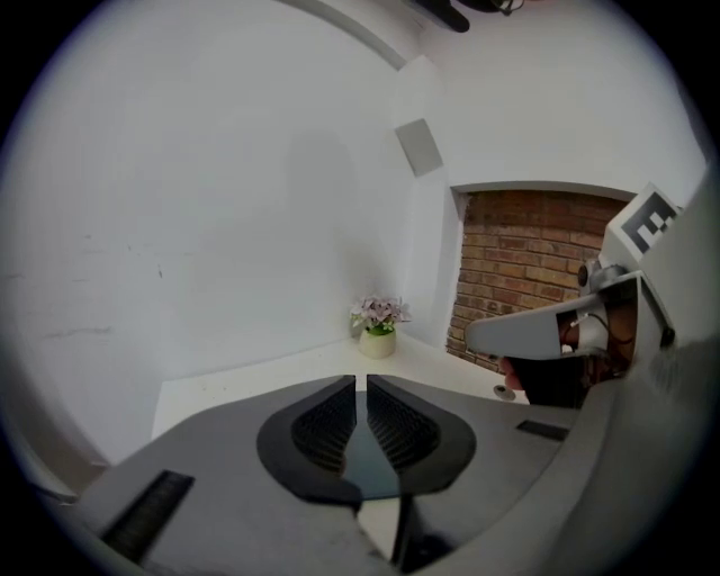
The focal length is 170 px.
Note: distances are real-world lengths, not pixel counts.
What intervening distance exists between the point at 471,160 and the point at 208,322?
42.40 inches

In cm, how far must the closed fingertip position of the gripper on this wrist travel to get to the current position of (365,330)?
42.9

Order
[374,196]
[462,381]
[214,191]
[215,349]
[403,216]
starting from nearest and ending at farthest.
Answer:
[214,191] → [215,349] → [462,381] → [374,196] → [403,216]

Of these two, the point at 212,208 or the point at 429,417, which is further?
the point at 212,208

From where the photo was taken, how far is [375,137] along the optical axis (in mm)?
539

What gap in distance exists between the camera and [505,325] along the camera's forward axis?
0.096 m

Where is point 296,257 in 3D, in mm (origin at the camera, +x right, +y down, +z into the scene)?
(-176, -81, 445)

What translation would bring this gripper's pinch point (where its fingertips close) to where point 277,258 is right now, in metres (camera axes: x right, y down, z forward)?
(-0.225, -0.127, 0.303)

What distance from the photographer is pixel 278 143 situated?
34.5cm

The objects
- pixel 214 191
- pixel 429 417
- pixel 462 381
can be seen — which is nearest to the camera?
pixel 429 417

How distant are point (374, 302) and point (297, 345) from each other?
27.5cm

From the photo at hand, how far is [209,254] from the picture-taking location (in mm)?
306

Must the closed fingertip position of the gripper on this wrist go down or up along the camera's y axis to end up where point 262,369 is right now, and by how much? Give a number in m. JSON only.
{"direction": "down", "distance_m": 0.169}

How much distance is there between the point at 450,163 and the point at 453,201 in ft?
0.594

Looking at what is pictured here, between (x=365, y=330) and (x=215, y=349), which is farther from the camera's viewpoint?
(x=365, y=330)

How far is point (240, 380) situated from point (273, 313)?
194 mm

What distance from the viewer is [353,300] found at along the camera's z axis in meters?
0.605

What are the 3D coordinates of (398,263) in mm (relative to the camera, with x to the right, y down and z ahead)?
(170, -101, 737)

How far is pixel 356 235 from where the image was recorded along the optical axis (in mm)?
564

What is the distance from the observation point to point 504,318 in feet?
0.320

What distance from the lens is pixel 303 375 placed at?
1.303ft

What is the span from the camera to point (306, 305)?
1.604 ft

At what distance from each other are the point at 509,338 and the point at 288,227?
47.9 centimetres

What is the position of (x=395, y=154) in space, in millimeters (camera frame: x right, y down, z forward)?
(152, -575, 620)

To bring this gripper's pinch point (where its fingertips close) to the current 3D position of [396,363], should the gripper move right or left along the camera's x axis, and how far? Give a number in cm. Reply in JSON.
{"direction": "right", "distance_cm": 10.2}

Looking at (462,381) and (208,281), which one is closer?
(208,281)

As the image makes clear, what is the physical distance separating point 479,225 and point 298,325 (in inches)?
35.32
